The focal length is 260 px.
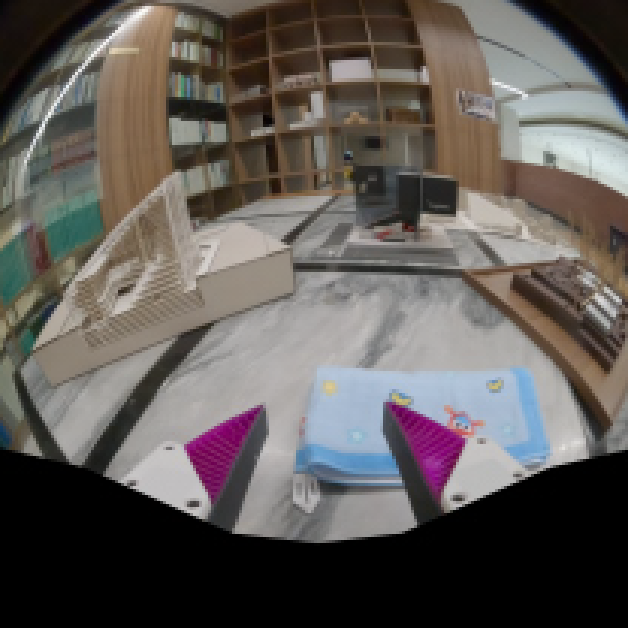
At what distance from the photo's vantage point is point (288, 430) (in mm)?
246

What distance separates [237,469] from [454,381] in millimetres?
236

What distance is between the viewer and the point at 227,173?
8.027 ft

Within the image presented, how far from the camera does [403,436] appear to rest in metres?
0.11

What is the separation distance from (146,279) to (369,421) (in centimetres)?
36.7

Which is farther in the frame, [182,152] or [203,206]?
[203,206]

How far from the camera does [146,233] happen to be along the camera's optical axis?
1.207 feet

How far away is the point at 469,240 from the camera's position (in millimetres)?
680

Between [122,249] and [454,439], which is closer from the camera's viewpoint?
[454,439]

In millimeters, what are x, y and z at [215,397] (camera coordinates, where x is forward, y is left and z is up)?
(289, 116, -99)

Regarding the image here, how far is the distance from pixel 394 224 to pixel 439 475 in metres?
0.77

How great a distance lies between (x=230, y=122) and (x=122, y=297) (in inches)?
114.45

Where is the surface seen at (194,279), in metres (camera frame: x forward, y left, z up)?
(0.387, 0.189, 0.054)

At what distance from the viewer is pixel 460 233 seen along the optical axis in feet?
2.40

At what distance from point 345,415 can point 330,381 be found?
1.76 inches

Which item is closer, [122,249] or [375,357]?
[375,357]

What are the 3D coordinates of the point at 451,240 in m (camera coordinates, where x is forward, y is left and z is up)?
(0.683, -0.406, 0.216)

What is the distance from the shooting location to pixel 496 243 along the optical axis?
65.7 cm

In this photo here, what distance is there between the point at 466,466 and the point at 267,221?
108.8 centimetres

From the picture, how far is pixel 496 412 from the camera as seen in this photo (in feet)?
0.67

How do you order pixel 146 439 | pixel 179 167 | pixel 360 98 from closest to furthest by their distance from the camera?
1. pixel 146 439
2. pixel 179 167
3. pixel 360 98

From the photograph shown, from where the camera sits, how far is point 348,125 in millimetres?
2123

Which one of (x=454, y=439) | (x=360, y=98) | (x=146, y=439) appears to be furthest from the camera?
(x=360, y=98)
